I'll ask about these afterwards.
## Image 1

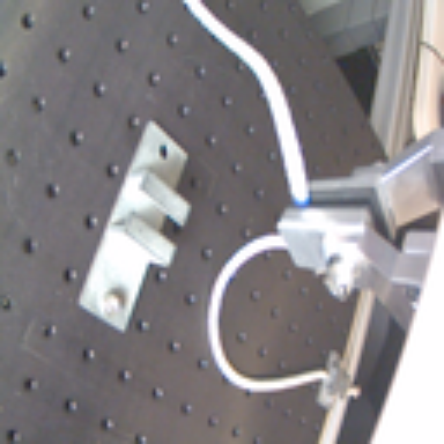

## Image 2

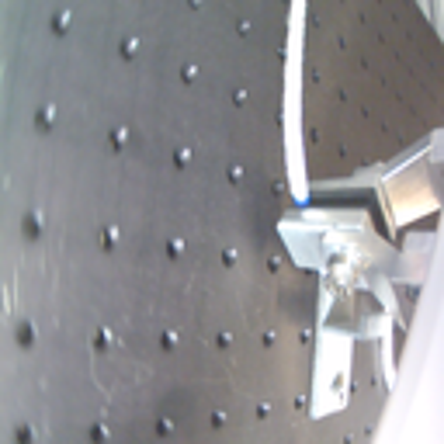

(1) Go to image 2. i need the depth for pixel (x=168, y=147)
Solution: Approximately 13.0 centimeters.
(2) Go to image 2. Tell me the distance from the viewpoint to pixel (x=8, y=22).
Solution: Approximately 9.6 centimeters.
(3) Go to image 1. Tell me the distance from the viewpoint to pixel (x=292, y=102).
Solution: It's about 28.8 centimeters away.
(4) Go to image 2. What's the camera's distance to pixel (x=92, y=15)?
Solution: 11.2 centimeters, roughly.
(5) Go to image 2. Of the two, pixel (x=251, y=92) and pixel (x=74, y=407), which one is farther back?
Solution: I'd go with pixel (x=251, y=92).
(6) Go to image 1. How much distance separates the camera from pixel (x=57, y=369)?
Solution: The depth is 18.3 centimeters.
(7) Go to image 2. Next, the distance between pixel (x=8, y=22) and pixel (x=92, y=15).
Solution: That's roughly 2.8 centimeters.
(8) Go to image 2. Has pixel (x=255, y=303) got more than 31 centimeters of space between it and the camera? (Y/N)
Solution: N.
